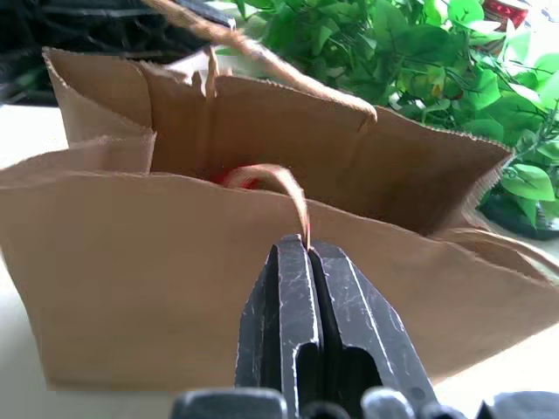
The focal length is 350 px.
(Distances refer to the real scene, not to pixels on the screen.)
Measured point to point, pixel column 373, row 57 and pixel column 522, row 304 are 345 mm apart.
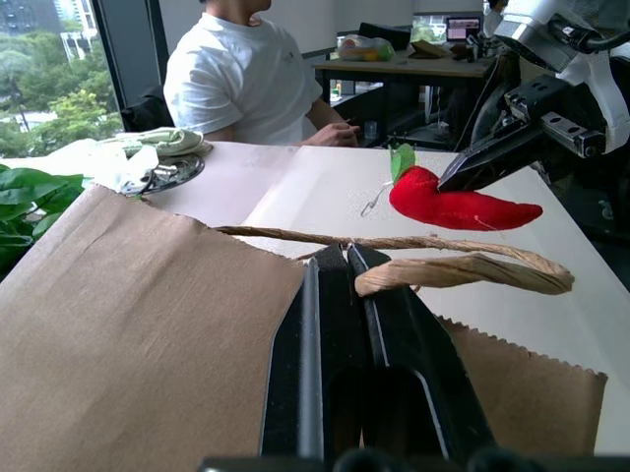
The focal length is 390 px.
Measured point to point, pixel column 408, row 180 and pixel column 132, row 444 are 209 mm apart.
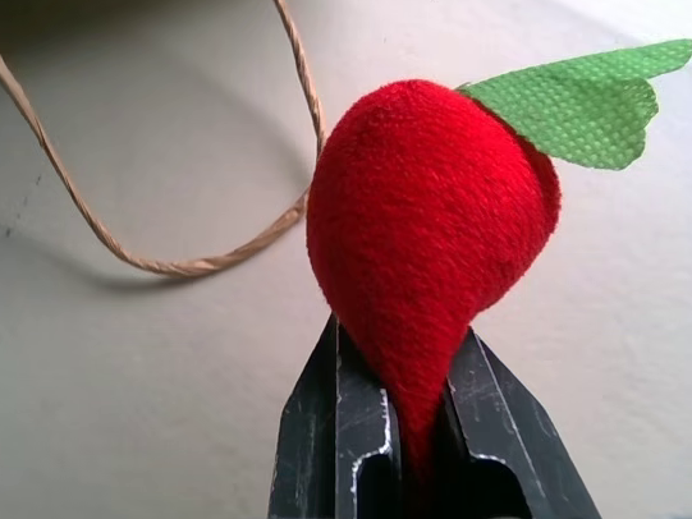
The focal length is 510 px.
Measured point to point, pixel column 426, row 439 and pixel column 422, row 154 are 39 mm apart.
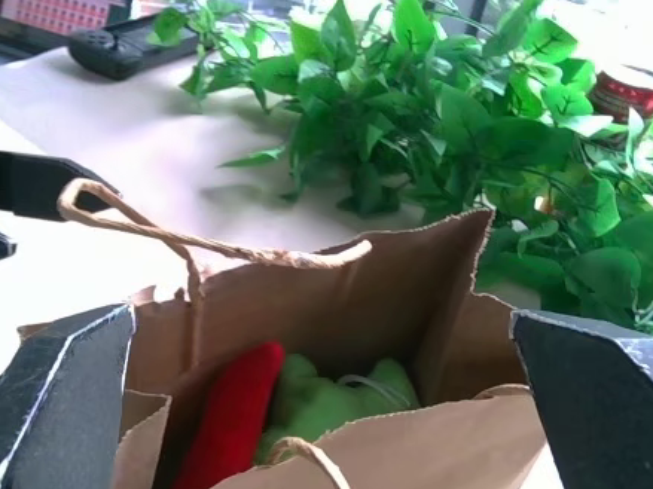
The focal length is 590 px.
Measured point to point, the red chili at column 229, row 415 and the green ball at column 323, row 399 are 44 mm apart.
